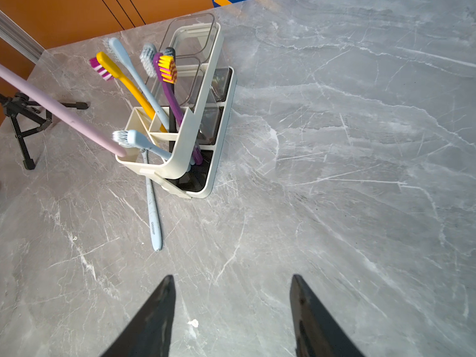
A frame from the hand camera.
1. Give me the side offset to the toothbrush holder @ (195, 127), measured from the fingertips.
Looks like 4.7cm to the left.
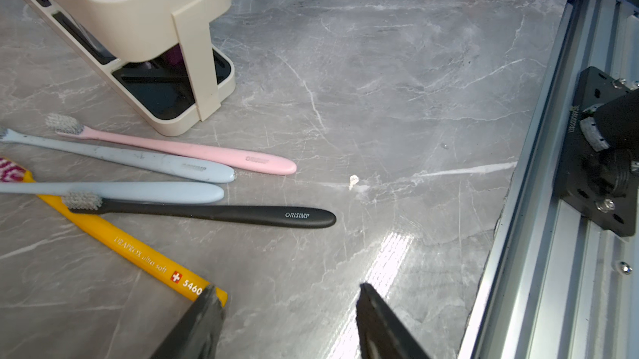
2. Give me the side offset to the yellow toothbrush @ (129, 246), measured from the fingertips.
Looks like 10.4cm to the left.
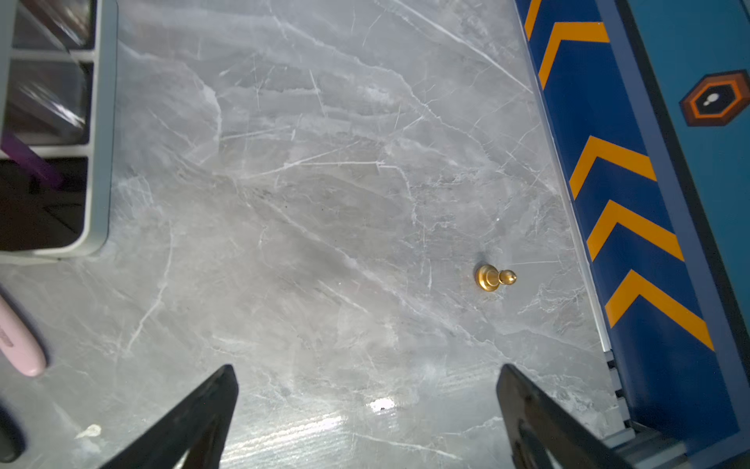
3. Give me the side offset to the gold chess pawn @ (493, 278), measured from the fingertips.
Looks like 12.4cm to the right.
